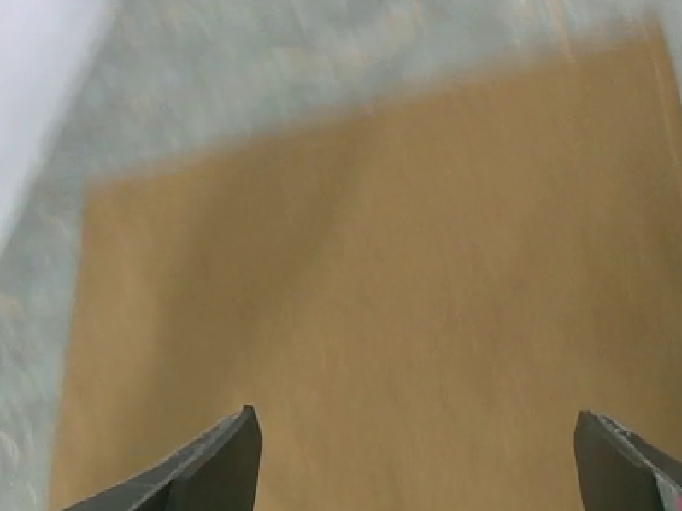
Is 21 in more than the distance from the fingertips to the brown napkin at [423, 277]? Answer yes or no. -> Yes
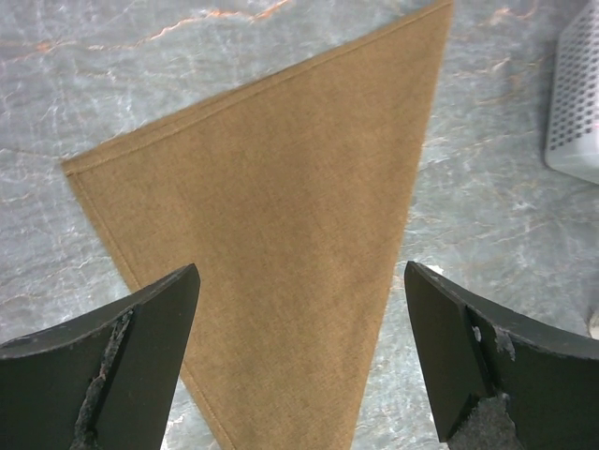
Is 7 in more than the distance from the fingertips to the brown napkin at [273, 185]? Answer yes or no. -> No
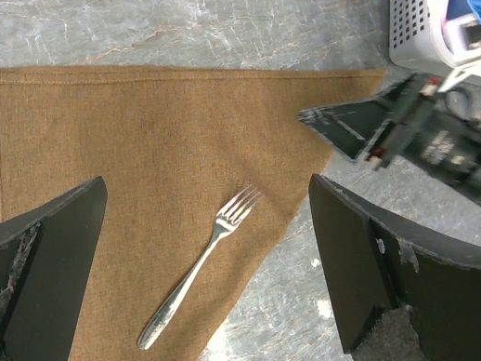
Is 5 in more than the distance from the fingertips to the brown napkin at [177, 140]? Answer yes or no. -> No
